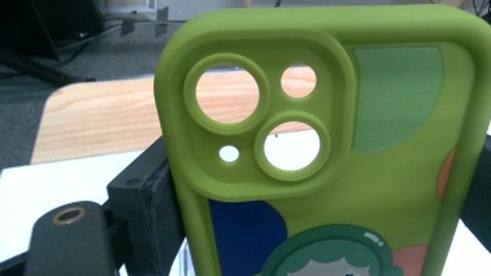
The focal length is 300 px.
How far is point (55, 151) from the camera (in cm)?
24.1
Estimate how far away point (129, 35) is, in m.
1.23
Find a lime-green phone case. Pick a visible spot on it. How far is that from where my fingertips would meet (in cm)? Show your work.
Where the fingertips would meet: at (317, 143), depth ≈ 11.2 cm
Lime-green phone case: at (262, 227), depth ≈ 8.1 cm
Ahead = object depth - fingertip depth = 8.1 - 11.2 = -3.1 cm
Right of the fingertips ≈ -1.7 cm
Down from the fingertips ≈ 2.2 cm
Distance = √(ahead² + right² + down²) = √((-3.1)² + (-1.7)² + 2.2²) = 4.2 cm
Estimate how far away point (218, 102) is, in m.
0.29
